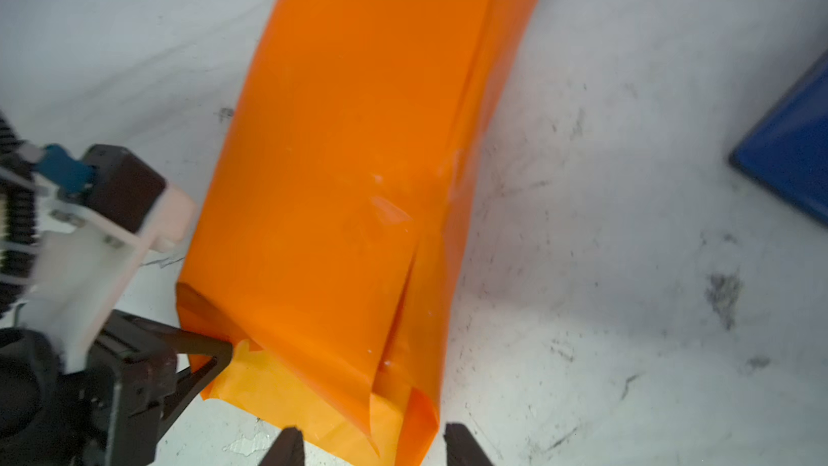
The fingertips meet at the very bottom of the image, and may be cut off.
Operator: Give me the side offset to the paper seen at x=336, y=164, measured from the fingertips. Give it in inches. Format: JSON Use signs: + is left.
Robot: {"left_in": 0.5}
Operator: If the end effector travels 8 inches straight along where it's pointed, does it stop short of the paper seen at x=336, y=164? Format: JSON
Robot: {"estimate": false}
